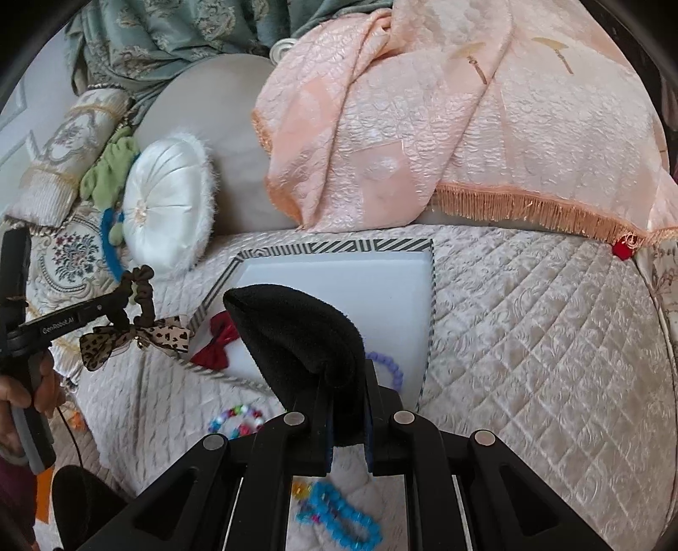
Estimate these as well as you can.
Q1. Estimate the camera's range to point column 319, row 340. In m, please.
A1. 0.107

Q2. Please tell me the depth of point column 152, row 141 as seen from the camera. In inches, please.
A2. 21.0

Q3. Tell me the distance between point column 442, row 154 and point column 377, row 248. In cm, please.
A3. 16.4

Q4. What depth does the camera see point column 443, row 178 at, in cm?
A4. 32.9

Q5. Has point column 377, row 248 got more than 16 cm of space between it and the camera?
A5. yes

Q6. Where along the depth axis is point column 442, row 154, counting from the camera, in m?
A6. 0.298

